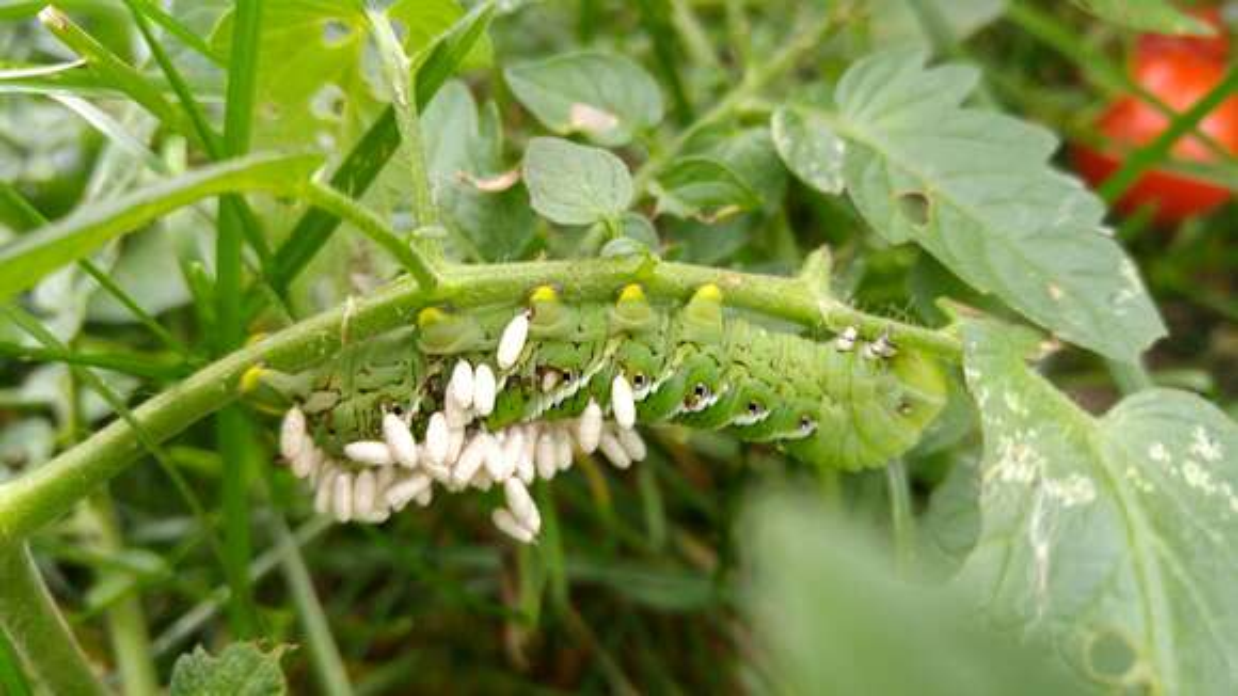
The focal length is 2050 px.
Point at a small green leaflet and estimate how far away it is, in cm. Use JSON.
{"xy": [985, 201], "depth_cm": 22.8}
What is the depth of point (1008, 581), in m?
0.194
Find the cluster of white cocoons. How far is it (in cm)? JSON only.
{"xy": [464, 449], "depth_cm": 20.8}
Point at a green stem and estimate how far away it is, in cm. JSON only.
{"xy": [406, 116], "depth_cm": 19.9}
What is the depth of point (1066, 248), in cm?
22.2
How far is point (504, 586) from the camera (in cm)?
29.3
